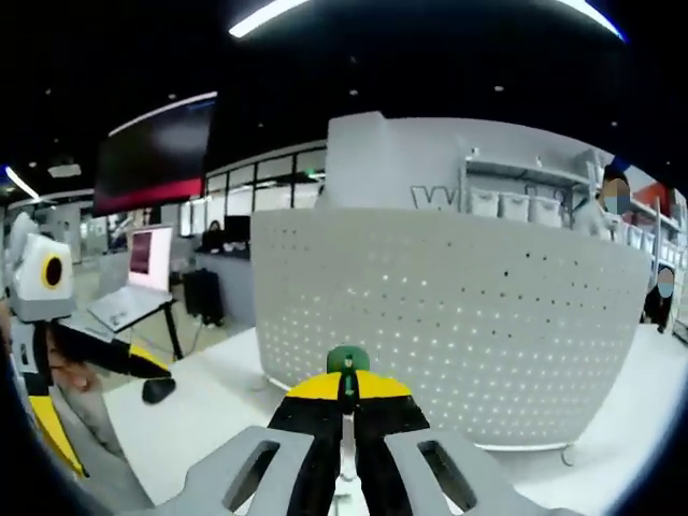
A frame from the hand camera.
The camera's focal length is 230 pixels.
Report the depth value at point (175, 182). Around 48.2cm
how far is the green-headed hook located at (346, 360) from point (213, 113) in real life Around 71.9cm
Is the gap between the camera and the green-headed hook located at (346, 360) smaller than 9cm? Nope
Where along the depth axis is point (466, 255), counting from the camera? Around 24.6cm
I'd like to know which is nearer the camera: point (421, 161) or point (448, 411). Point (448, 411)
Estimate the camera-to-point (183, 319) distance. Around 224.5cm
